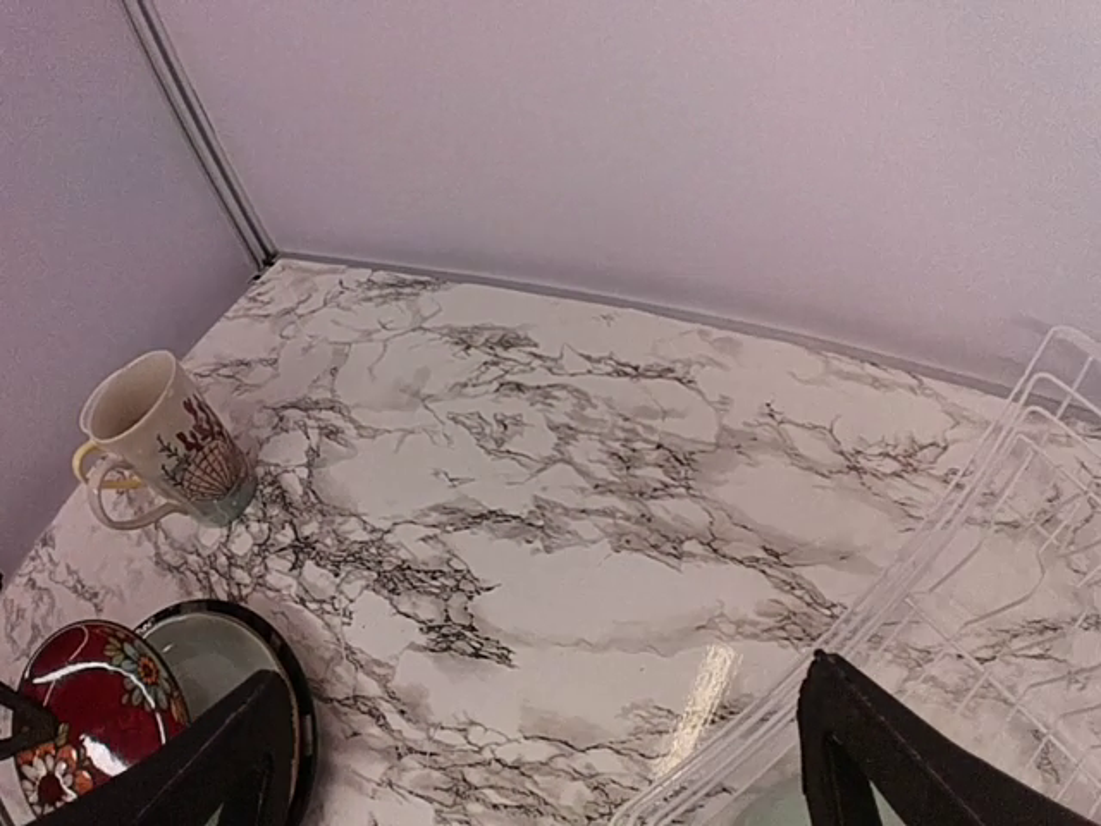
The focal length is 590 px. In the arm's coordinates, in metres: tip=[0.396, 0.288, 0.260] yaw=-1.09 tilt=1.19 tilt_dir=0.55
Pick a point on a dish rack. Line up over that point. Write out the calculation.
Dish rack: pixel (981, 627)
Where the gripper would land: (623, 800)
Offset right in the image ≈ 0.239 m
Offset up in the image ≈ 0.059 m
Image right, in the arm's axes = (cos(yaw), sin(yaw)) = (cos(-1.09), sin(-1.09)) = (0.462, -0.887)
Image up, in the arm's axes = (-sin(yaw), cos(yaw)) = (0.887, 0.462)
Move = offset right × image right + offset up × image up = 0.239 × (0.462, -0.887) + 0.059 × (0.887, 0.462) = (0.163, -0.185) m
Target = tip + move = (0.396, 0.288) + (0.163, -0.185) = (0.559, 0.103) m
Length of the move = √(0.163² + (-0.185)²) = 0.247 m
Lined up before the move (within 0.02 m)? 0.247 ≥ 0.02, so no
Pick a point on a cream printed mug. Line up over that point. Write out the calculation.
Cream printed mug: pixel (150, 429)
Where the gripper would land: (623, 800)
Offset right in the image ≈ -0.301 m
Offset up in the image ≈ 0.211 m
Image right, in the arm's axes = (cos(yaw), sin(yaw)) = (cos(-1.09), sin(-1.09)) = (0.462, -0.887)
Image up, in the arm's axes = (-sin(yaw), cos(yaw)) = (0.887, 0.462)
Move = offset right × image right + offset up × image up = -0.301 × (0.462, -0.887) + 0.211 × (0.887, 0.462) = (0.048, 0.364) m
Target = tip + move = (0.396, 0.288) + (0.048, 0.364) = (0.444, 0.652) m
Length of the move = √(0.048² + 0.364²) = 0.367 m
Lined up before the move (within 0.02 m)? 0.367 ≥ 0.02, so no
